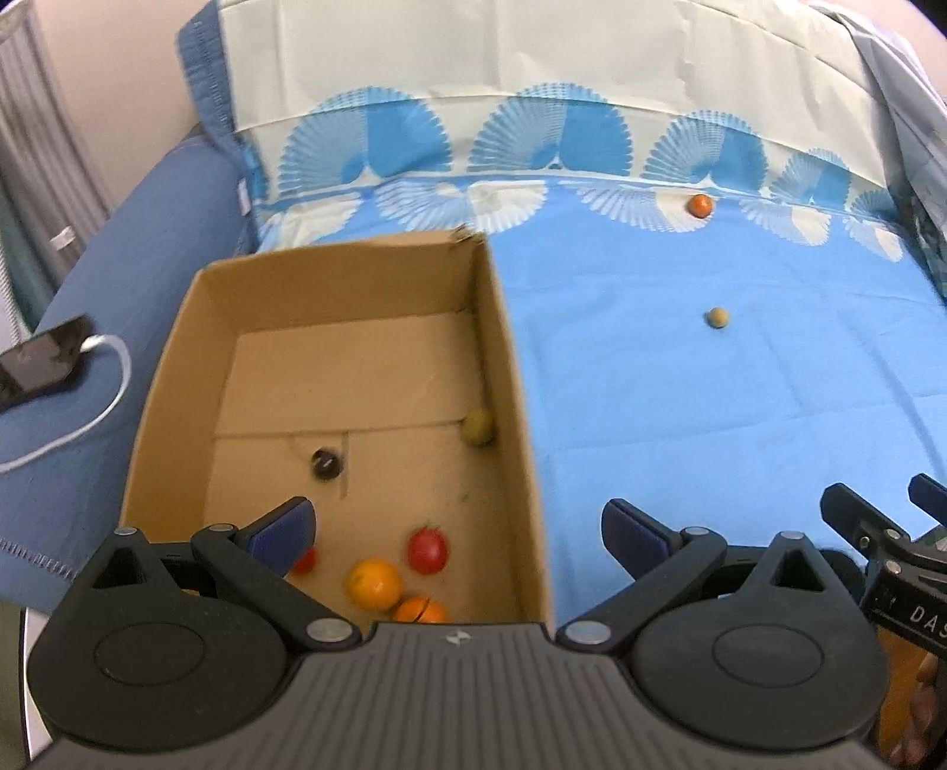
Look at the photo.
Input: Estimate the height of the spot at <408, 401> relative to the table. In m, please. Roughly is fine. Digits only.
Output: 0.03
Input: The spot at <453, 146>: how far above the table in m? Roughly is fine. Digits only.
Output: 0.07
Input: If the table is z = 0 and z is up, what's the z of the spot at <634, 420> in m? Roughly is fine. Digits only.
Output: 0.00
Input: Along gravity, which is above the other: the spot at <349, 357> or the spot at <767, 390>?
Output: spot at <349, 357>
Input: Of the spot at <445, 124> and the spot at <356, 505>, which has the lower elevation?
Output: spot at <356, 505>
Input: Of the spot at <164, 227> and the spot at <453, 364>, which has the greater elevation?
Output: spot at <164, 227>
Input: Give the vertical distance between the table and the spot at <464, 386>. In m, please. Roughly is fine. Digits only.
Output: 0.03
